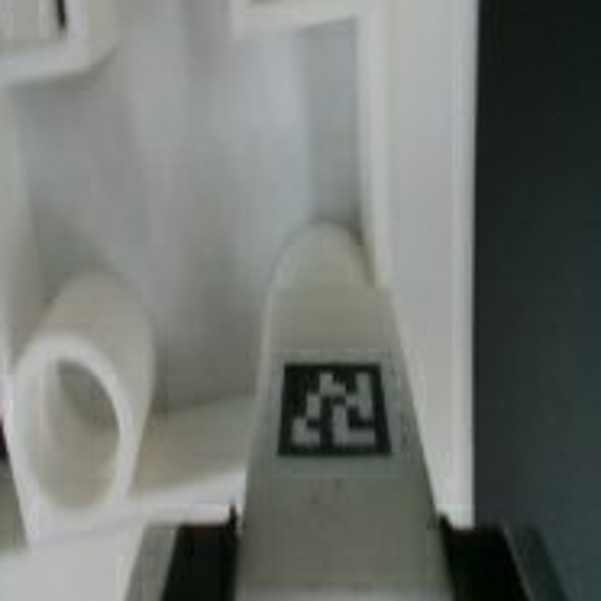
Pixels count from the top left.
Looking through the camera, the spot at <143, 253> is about 15.2 cm away.
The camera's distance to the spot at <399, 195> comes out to 12.6 cm.
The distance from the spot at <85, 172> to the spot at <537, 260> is 13.8 cm.
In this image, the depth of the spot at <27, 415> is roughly 13.5 cm.
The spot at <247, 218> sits 15.2 cm from the camera.
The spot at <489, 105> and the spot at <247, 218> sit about 7.4 cm from each other.
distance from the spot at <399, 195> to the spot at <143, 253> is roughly 7.6 cm
